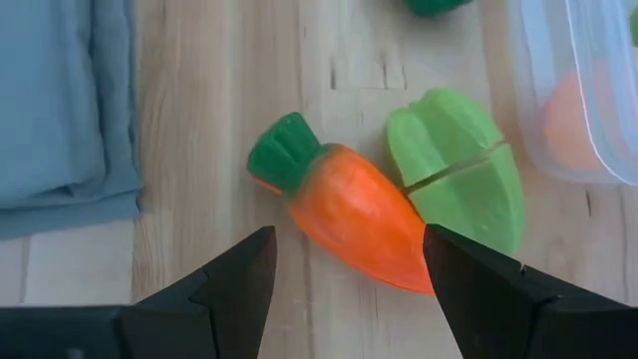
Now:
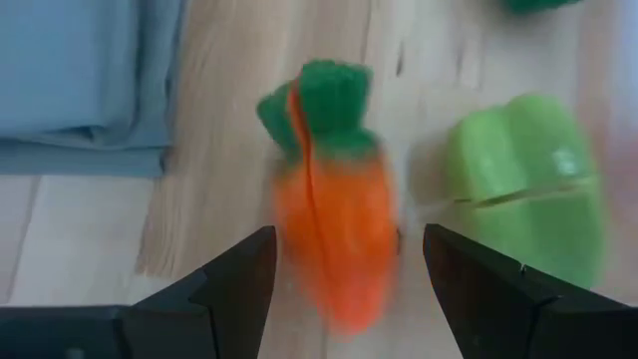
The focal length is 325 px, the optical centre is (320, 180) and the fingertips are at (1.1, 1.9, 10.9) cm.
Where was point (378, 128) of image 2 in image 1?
[327, 138]
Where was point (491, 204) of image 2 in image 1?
[422, 186]
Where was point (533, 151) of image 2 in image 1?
[447, 135]
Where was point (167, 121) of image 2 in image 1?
[136, 165]
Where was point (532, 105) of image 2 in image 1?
[440, 97]
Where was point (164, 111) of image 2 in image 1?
[131, 157]
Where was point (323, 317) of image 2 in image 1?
[308, 314]
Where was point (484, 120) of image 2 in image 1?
[405, 117]
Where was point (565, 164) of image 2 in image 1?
[478, 140]
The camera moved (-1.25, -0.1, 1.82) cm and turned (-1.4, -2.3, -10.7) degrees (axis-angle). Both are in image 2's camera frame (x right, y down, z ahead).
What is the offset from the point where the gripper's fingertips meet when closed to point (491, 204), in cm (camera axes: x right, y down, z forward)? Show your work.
Match in image 1: (422, 186)
Lens distortion: small
Corrected for the turn = (422, 186) rotated by (1.4, 2.3, 10.7) degrees = (434, 198)
Shift in x = 434 - 491 = -57 px
Pixels from centre = 434 - 320 = 114 px
Depth = (focal length * move right - pixels from centre * move ahead) / shift = (325 * (-1.25) - 114 * 1.82) / (-57) = (-406.25 - 207.48) / (-57) = -613.73 / (-57) = 10.8 cm
Right of the camera = (x - centre x) * depth / focal length = (491 - 320) * 10.8 / 325 = 5.7 cm
Down from the camera = (y - centre y) * depth / focal length = (204 - 180) * 10.8 / 325 = 0.8 cm
From the fingertips = (right, down, depth) - fingertips = (5.7, 0.8, 10.8) - (1.1, 1.9, 10.9) = (4.6, -1.1, -0.1) cm
Between the fingers? maybe
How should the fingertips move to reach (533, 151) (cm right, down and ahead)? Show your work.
Match in image 1: (447, 135)
Lens distortion: small
Corrected for the turn = (447, 135) rotated by (1.4, 2.3, 10.7) degrees = (470, 152)
Shift in x = 470 - 533 = -63 px
Pixels from centre = 470 - 320 = 150 px
Depth = (focal length * move right - pixels from centre * move ahead) / shift = (325 * (-1.25) - 150 * 1.82) / (-63) = (-406.25 - 273) / (-63) = -679.25 / (-63) = 10.8 cm
Right of the camera = (x - centre x) * depth / focal length = (533 - 320) * 10.8 / 325 = 7.1 cm
Down from the camera = (y - centre y) * depth / focal length = (151 - 180) * 10.8 / 325 = -1.0 cm
From the fingertips = (right, down, depth) - fingertips = (7.1, -1.0, 10.8) - (1.1, 1.9, 10.9) = (6.0, -2.9, -0.1) cm
Between the fingers? no
